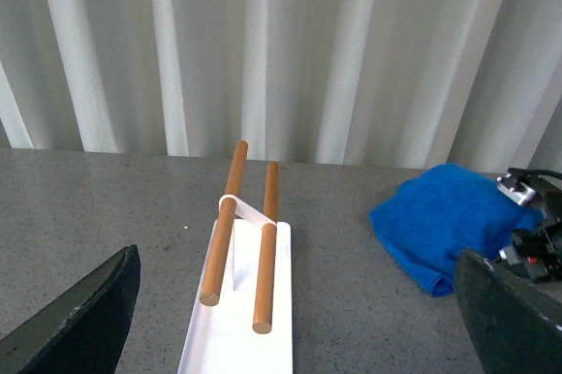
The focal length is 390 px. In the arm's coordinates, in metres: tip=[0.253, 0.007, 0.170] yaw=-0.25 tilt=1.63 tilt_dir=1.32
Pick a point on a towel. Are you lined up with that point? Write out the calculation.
Towel: pixel (432, 220)
Where the gripper would land, going straight down: below the picture
Gap right in the picture ≈ 0.222 m
Gap up in the picture ≈ 0.336 m
Picture right, in the arm's axes = (cos(yaw), sin(yaw)) = (cos(-0.25), sin(-0.25)) = (0.969, -0.247)
Picture up, in the arm's axes = (-sin(yaw), cos(yaw)) = (0.247, 0.969)
Move = gap right * picture right + gap up * picture up = 0.222 * (0.969, -0.247) + 0.336 * (0.247, 0.969) = (0.298, 0.271) m
Goal = tip + move = (0.253, 0.007) + (0.298, 0.271) = (0.551, 0.278) m
Distance to move = sqrt(0.298^2 + 0.271^2) = 0.403 m
Lined up (within 0.02 m)? 0.403 >= 0.02, so no
